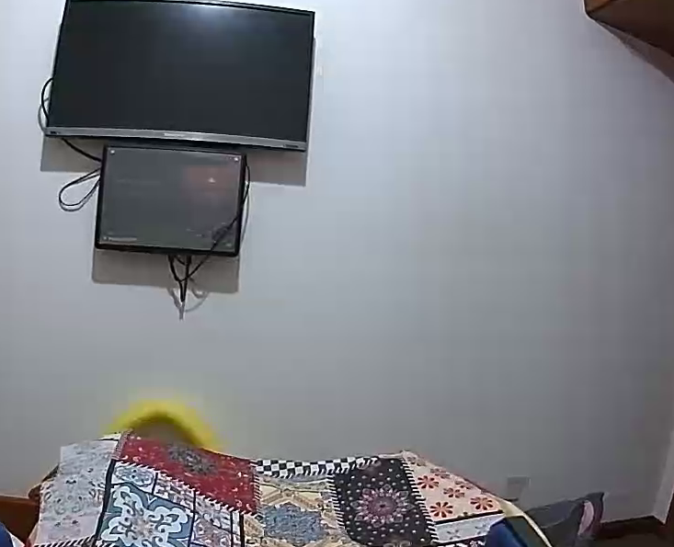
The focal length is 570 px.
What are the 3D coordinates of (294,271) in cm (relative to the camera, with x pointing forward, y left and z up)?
(163.5, 12.1, 0.6)

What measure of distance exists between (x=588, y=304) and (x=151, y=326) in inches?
58.30

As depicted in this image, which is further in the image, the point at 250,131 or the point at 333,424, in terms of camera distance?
the point at 333,424

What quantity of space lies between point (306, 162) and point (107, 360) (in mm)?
815

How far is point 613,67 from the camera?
1.929 m

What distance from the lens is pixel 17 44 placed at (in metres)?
1.412

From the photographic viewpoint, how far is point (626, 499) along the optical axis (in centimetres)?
202.1

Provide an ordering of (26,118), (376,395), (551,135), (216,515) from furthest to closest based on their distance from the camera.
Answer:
(551,135) > (376,395) > (26,118) > (216,515)

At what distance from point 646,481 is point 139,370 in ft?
6.781

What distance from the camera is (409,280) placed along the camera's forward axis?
5.657 ft

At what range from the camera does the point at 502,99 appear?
1.797 meters

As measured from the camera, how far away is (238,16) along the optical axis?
4.957 feet

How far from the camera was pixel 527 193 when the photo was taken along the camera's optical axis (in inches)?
71.84

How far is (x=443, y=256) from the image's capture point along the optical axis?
5.741 feet

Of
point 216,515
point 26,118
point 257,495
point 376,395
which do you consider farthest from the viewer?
point 376,395

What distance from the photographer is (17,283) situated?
1432 mm

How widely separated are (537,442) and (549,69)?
4.332 ft

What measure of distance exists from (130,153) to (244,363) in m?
0.680

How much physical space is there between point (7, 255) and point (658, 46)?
2550mm

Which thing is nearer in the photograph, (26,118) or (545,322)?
(26,118)

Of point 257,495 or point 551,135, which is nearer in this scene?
point 257,495

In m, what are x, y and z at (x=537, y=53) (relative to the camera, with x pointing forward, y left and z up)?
(1.835, -0.730, 0.797)

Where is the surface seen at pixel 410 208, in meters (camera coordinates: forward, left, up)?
(1.721, -0.227, 0.202)
